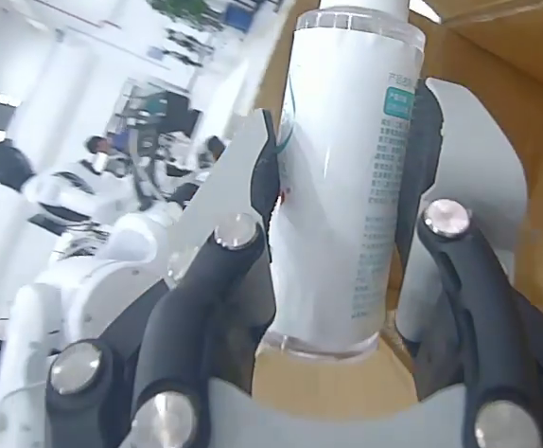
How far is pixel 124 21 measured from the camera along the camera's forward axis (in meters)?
7.53

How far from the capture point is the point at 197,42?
7.15 meters

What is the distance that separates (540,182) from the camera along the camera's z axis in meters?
0.39

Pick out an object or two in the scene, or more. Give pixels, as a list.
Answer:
- white spray bottle (356,148)

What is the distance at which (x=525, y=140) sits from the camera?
1.248 ft

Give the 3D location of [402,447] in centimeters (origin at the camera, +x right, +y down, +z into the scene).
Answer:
(1.7, 2.9, 6.3)

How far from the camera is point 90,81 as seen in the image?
312.29 inches

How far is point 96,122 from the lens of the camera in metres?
8.02

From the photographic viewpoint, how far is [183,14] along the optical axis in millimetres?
6744

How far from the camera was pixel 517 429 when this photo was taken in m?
0.06

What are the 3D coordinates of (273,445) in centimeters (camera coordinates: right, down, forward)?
(0.0, 2.8, 6.6)
